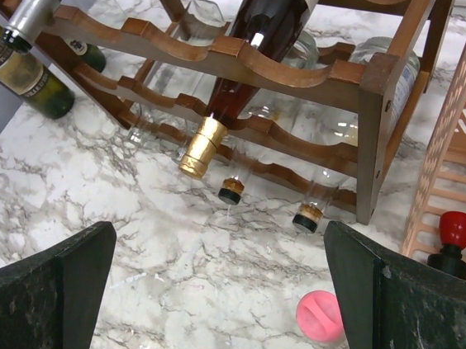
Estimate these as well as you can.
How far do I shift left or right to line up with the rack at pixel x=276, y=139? Right 0.049 m
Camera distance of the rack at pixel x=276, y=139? Approx. 0.358 m
